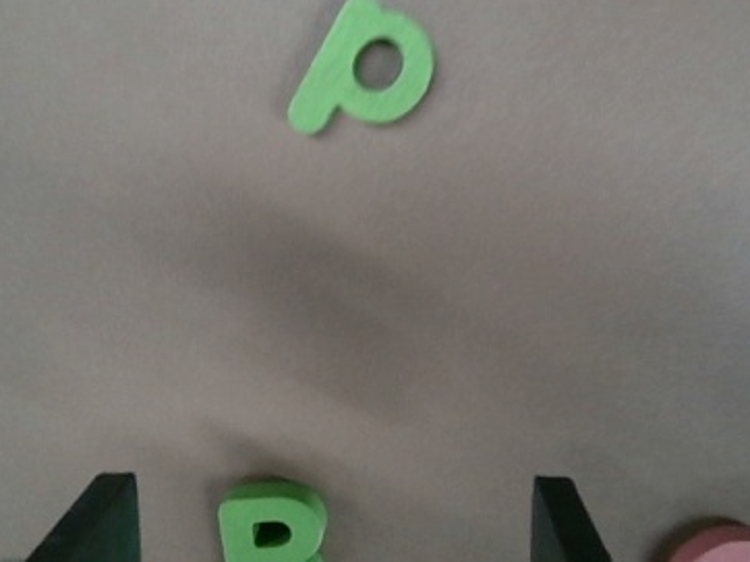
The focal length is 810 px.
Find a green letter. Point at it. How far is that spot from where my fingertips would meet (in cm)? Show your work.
Where the fingertips would meet: at (333, 532), depth ≈ 16.4 cm
Green letter: at (332, 86), depth ≈ 17.6 cm
Forward = object depth − fingertip depth = 17.6 − 16.4 = 1.2 cm
Right of the fingertips ≈ -0.1 cm
Down from the fingertips ≈ -9.3 cm
Straight-line distance = √(forward² + right² + down²) = √(1.2² + (-0.1)² + (-9.3)²) = 9.4 cm
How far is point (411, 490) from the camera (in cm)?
20.0
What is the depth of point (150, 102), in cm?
18.5
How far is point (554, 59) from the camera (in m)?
0.179
